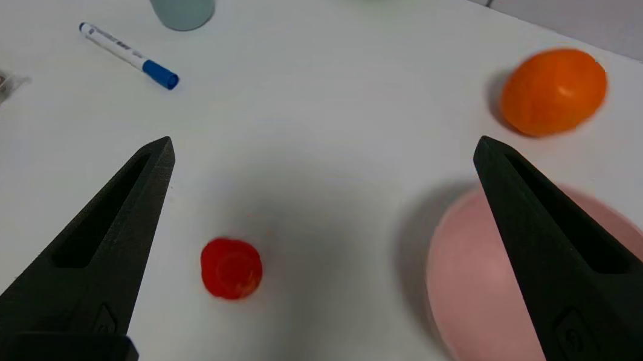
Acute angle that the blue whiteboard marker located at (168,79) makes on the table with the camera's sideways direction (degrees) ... 33
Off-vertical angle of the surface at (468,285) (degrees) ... 79
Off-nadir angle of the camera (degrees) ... 27
